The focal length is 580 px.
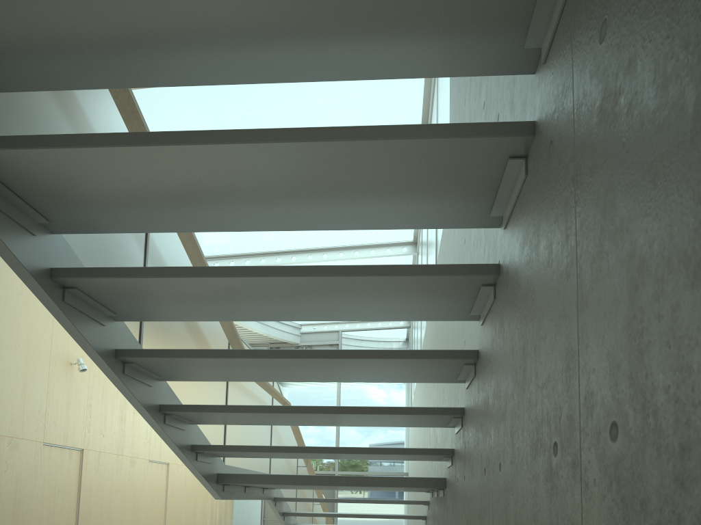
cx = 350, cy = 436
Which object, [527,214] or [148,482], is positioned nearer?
[527,214]

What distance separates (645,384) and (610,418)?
130 millimetres

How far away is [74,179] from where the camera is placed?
1648 mm

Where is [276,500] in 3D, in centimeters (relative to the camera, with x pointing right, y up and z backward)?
(-72, -62, -568)

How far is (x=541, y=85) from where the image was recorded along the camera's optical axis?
53.0 inches

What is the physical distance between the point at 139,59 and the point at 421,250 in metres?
8.47

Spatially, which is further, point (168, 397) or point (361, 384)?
point (361, 384)

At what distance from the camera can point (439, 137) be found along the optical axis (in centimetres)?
142

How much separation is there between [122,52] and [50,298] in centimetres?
90

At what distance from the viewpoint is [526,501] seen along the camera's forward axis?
145 cm

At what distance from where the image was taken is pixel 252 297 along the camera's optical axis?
213 centimetres

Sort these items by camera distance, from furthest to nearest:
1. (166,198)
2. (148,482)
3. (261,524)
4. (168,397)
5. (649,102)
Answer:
(261,524) → (148,482) → (168,397) → (166,198) → (649,102)

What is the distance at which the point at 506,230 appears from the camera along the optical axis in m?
1.77

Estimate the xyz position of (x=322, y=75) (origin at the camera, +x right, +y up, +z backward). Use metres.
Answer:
(-0.07, 0.89, -1.44)

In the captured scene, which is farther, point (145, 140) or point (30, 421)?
point (30, 421)

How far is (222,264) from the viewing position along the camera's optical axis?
11.2 m

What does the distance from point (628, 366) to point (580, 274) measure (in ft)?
0.97

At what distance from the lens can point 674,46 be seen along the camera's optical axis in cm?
69

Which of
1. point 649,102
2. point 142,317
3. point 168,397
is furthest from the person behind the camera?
point 168,397

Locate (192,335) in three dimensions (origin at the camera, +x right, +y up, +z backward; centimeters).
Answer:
(-93, 59, -343)

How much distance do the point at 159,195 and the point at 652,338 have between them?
1.49 meters

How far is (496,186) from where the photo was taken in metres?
1.64

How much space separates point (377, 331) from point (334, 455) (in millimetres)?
12961
